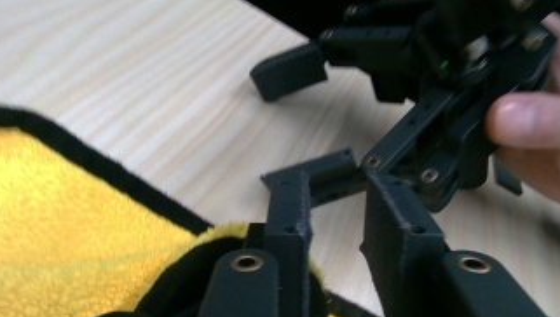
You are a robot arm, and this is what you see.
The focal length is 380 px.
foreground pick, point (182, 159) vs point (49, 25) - Point (182, 159).
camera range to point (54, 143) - 147 mm.
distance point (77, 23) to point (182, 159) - 107 mm.
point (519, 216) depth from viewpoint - 238 mm.
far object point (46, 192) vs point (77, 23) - Point (77, 23).
